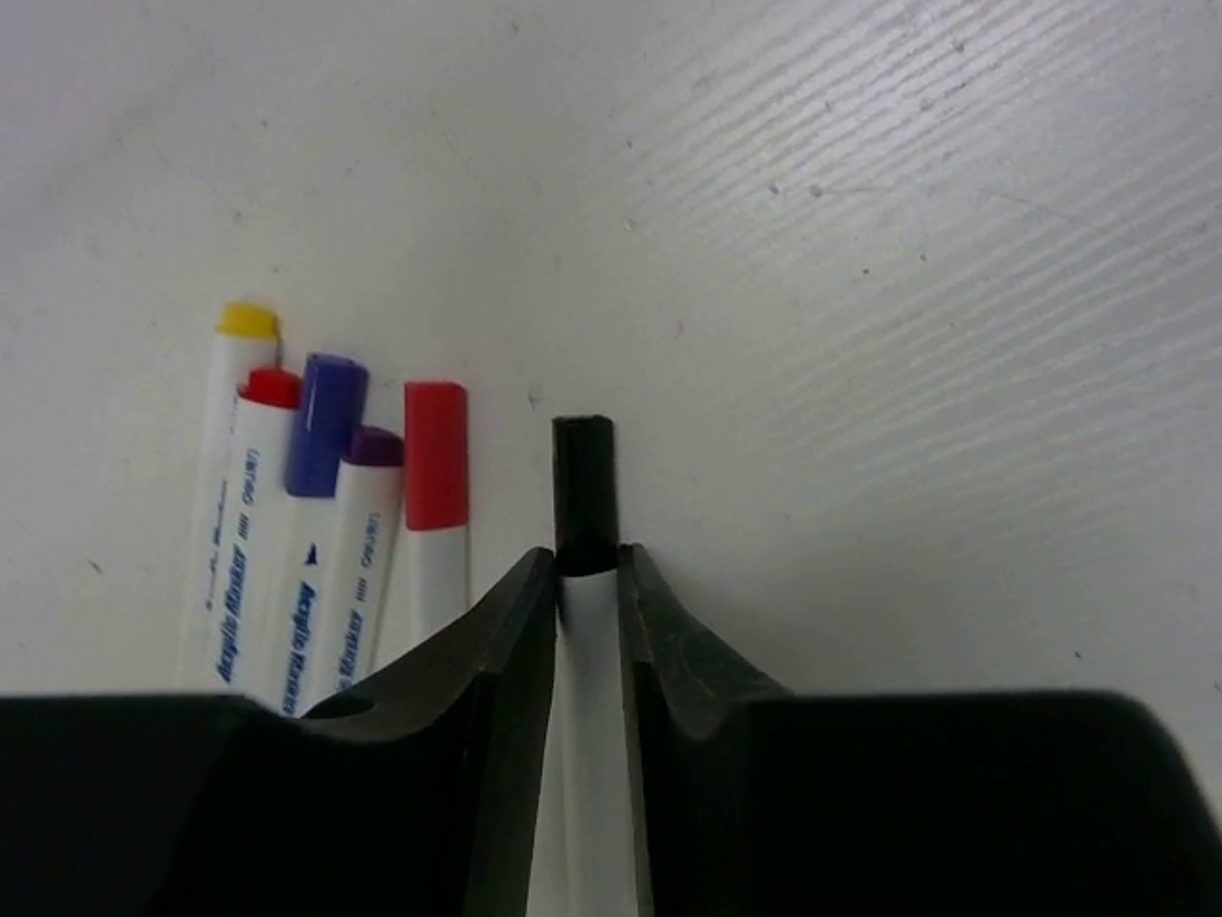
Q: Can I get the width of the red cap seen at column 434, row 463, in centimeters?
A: 1.2 cm.
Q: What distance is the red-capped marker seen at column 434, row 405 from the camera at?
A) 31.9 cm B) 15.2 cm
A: B
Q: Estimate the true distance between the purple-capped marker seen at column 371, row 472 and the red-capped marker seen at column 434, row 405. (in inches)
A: 0.8 in.
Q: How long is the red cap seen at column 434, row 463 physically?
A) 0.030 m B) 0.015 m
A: A
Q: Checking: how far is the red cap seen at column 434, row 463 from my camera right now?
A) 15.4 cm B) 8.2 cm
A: A
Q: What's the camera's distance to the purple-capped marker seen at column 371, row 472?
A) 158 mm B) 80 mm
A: A
